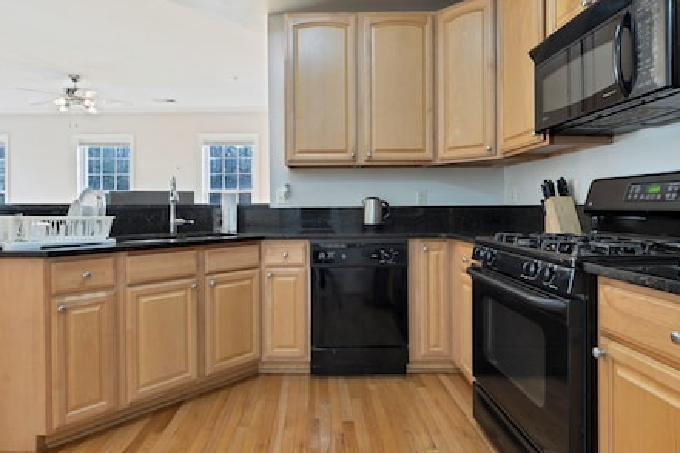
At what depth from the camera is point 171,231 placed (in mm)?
3037

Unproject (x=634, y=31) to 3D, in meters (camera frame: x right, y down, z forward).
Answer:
(0.95, -0.63, 1.61)

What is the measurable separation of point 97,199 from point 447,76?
2184 mm

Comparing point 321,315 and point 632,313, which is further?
point 321,315

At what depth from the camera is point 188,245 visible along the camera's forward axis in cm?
257

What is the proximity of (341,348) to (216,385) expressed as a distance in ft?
2.50

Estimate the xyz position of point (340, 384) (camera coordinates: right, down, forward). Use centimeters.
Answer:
(-1, 92, 286)

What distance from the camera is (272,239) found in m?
2.98

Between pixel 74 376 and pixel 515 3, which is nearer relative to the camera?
pixel 74 376

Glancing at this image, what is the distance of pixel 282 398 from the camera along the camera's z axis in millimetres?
2646

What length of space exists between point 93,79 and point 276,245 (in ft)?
14.6

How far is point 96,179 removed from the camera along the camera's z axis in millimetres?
7765

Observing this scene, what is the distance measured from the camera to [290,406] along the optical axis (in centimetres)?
254

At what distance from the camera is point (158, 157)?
7.73 meters

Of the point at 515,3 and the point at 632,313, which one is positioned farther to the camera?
the point at 515,3

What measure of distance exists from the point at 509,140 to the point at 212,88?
16.0ft

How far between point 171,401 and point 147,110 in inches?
243

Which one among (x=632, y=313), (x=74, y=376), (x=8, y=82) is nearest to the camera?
(x=632, y=313)

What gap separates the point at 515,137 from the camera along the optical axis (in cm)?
265

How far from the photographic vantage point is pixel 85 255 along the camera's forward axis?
6.84 feet

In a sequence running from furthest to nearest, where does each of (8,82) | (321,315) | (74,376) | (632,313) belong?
(8,82) → (321,315) → (74,376) → (632,313)

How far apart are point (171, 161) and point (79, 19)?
12.6 feet

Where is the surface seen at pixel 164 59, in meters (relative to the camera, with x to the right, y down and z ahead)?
(-1.95, -1.85, 5.25)
